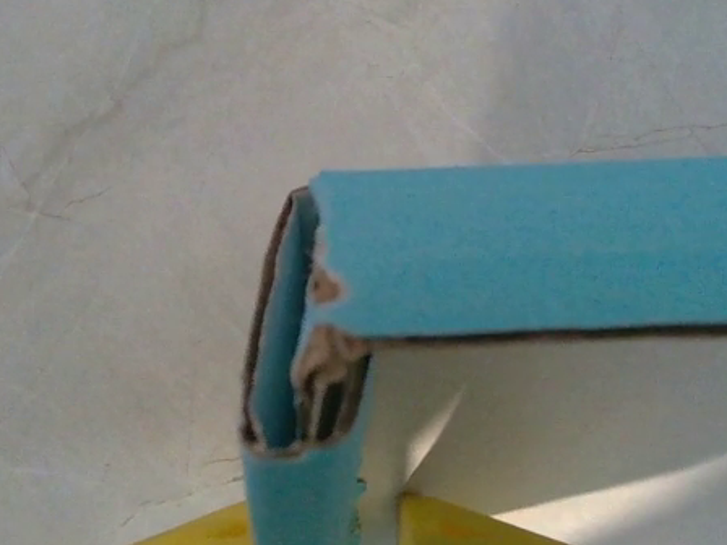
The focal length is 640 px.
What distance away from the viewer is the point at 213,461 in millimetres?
131

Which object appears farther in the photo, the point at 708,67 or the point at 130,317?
the point at 708,67

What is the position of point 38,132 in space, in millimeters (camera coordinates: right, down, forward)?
(-66, -28, 127)

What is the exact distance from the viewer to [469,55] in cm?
14.3

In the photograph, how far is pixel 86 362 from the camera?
127mm

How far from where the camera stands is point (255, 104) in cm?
13.4

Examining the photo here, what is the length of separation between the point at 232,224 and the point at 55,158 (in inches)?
1.49

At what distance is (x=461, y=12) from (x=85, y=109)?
3.28 inches

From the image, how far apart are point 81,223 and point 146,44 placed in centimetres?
3.9

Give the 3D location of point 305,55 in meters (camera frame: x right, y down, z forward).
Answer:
(-0.012, -0.046, 0.136)

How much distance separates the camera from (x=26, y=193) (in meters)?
0.126

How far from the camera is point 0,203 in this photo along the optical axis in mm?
125

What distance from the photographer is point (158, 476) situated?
129mm

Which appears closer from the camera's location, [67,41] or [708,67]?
[67,41]

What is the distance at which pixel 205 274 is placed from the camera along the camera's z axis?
132mm

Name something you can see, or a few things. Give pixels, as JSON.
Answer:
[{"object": "paper box", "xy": [591, 240]}]

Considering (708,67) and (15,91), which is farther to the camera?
(708,67)
